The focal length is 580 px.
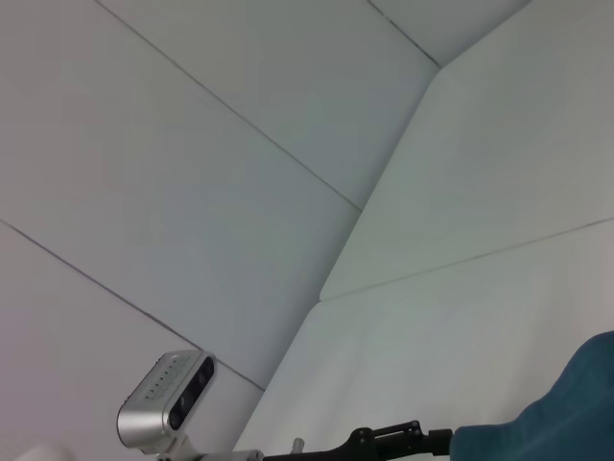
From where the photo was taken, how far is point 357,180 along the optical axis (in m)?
1.140

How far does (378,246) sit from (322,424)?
1.021 feet

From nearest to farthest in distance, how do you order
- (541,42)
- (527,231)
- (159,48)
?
(527,231)
(541,42)
(159,48)

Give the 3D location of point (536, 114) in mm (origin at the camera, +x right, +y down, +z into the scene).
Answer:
(283, -149, 741)

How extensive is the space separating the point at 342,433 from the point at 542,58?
58.4 centimetres

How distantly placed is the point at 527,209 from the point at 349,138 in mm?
567

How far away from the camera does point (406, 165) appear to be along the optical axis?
1.047 m

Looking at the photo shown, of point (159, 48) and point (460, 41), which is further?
point (460, 41)

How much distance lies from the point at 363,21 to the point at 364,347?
0.720 m

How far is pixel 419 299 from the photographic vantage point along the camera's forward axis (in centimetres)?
70.3

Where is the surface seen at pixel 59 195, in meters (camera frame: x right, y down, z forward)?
(-0.393, -0.058, 0.911)

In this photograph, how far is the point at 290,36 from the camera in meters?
1.112

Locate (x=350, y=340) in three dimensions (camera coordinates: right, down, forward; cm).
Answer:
(5.2, 14.8, 79.7)

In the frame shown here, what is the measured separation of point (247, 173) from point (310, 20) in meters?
0.336

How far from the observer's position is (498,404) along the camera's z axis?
18.82 inches

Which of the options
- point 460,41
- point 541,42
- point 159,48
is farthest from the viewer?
point 460,41

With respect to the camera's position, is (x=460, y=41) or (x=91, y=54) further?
(x=460, y=41)

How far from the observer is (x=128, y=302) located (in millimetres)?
934

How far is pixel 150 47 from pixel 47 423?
61.8 cm

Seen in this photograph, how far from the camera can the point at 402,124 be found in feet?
3.932

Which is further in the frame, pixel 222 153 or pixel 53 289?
pixel 222 153

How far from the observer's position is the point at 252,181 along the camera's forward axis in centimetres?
104.8

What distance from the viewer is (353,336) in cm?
79.7
